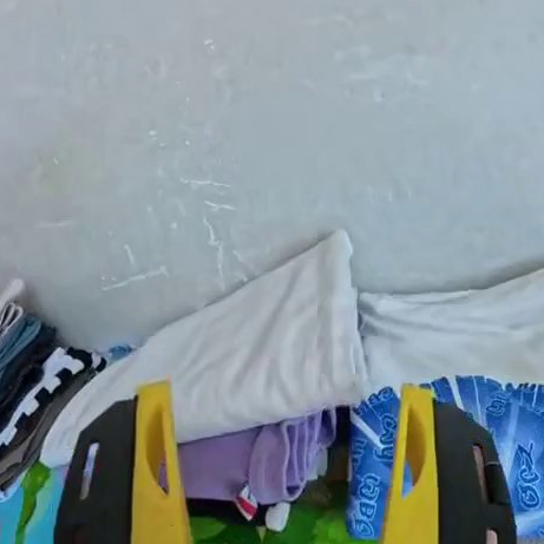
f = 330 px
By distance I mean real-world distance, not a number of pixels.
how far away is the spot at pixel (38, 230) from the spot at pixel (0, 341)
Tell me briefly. Just about 23.3 cm.
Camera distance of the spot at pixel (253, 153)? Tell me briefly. Estimated at 44.5 cm.
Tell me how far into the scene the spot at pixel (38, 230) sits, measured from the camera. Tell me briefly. The spot at pixel (38, 230) sits about 60.0 cm away.
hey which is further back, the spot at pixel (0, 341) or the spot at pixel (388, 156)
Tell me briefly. The spot at pixel (0, 341) sits farther back.
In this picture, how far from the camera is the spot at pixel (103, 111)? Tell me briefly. Around 46.4 cm.
